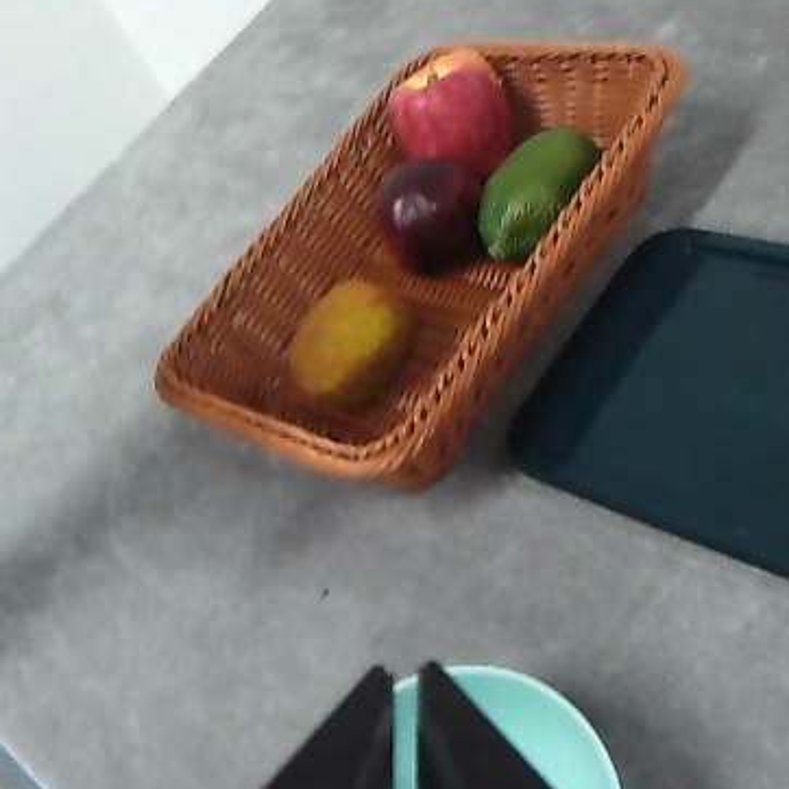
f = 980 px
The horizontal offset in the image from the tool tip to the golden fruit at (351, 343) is twenty-five millimetres left.
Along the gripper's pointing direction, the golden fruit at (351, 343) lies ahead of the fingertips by three hundred eighty-one millimetres.
